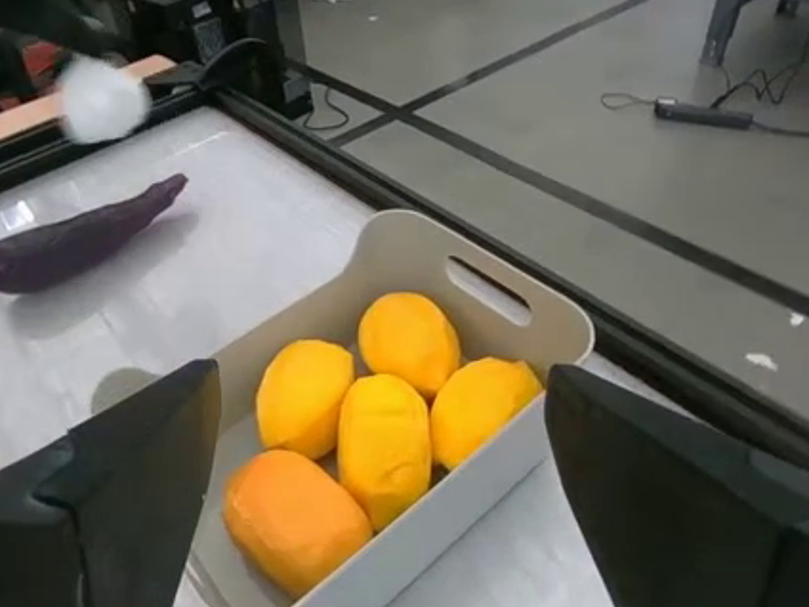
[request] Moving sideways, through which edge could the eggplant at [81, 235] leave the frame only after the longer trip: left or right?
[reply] right
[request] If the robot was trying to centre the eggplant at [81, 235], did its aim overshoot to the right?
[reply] yes
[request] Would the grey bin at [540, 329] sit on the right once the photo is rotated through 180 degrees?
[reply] no
